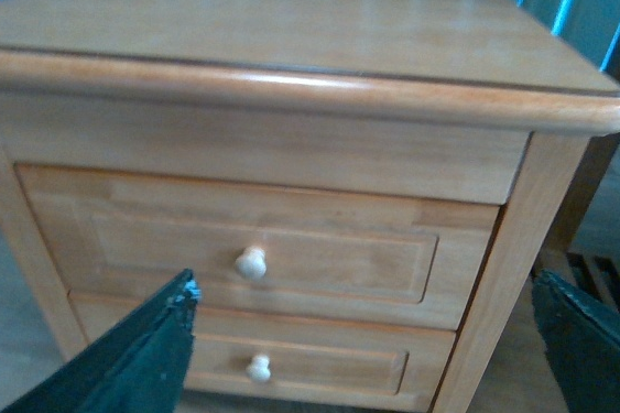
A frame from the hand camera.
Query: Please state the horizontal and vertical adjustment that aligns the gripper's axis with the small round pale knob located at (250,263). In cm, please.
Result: 6.4 left, 16.0 down
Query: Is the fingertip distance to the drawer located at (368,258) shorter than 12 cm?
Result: no
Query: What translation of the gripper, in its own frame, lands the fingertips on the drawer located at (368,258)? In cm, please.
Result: 3.0 right, 16.3 down, 20.2 forward
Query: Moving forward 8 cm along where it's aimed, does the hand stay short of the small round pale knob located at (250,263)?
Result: yes
